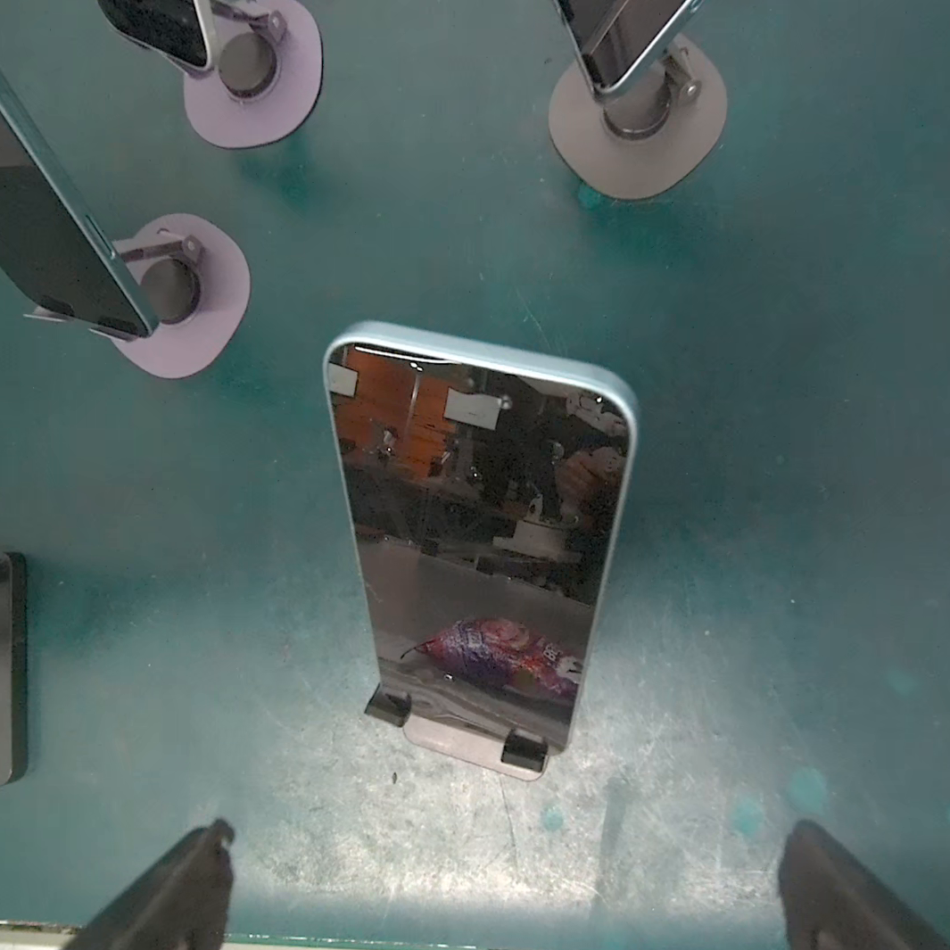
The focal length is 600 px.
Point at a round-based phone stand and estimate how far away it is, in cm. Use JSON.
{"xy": [640, 139], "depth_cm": 30.2}
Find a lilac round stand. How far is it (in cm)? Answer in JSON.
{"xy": [235, 124], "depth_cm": 33.9}
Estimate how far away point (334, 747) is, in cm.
29.9
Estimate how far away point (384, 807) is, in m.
0.29
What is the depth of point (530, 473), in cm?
14.2
